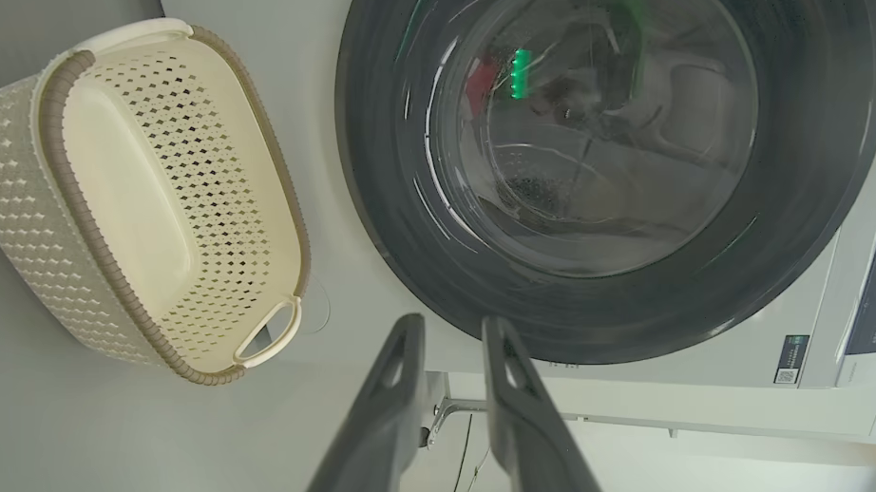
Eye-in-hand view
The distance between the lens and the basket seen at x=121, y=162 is 439 millimeters.
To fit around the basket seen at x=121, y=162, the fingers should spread 230 millimeters.
